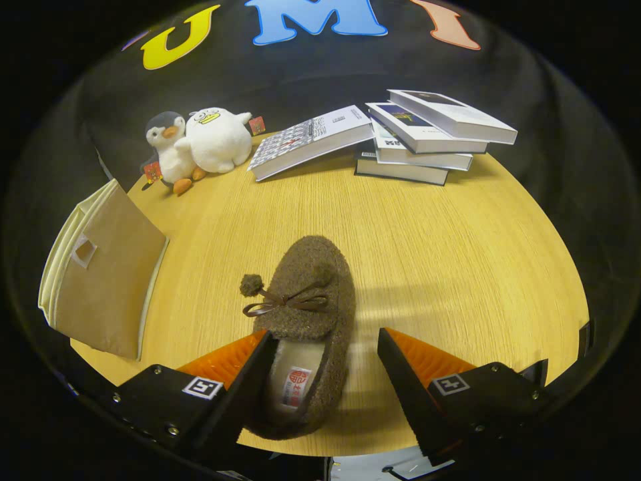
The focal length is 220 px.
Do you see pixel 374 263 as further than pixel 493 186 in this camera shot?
No

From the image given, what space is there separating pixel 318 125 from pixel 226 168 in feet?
0.768

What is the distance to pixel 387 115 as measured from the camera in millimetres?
342

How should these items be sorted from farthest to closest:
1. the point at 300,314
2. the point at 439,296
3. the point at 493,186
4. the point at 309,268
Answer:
the point at 493,186
the point at 439,296
the point at 309,268
the point at 300,314

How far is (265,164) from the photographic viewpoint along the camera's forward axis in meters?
0.375

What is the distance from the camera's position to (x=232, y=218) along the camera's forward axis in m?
0.358

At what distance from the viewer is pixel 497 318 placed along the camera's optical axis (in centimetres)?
18.6

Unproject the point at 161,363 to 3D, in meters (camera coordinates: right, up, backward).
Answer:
(-0.237, -0.203, -0.205)

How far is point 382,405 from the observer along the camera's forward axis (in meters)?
0.154

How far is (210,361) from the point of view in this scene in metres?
0.092

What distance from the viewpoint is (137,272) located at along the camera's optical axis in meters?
0.259

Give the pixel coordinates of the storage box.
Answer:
[102,284]

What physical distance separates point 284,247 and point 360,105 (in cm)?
51.8

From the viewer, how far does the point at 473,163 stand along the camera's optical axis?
1.196 ft

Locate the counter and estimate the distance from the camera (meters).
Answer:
(459, 267), 0.241 meters

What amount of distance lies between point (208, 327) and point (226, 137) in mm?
429

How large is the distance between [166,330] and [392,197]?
0.425m

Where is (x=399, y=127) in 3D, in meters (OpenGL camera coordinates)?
(0.128, 0.216, -0.300)

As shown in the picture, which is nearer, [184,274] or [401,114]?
[184,274]
